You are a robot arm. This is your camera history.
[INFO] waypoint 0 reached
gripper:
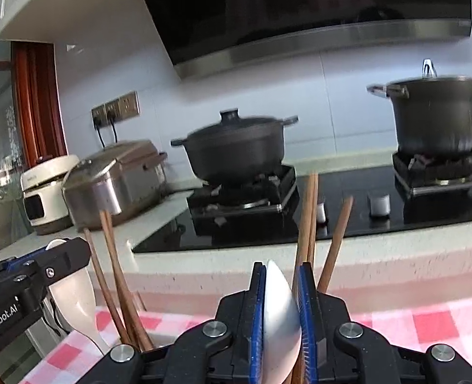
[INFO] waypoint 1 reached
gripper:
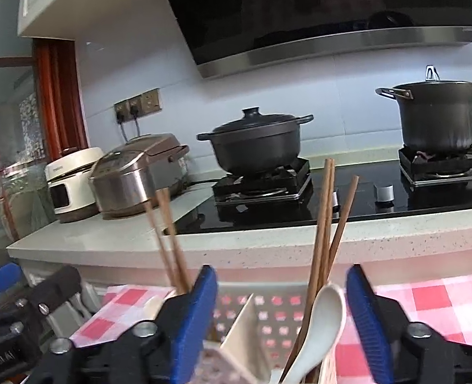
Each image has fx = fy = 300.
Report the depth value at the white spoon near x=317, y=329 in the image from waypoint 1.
20.4cm.
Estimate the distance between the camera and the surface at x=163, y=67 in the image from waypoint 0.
99.2cm.
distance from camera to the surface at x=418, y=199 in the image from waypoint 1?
48.1cm.
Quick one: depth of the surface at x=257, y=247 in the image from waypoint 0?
44.9cm.
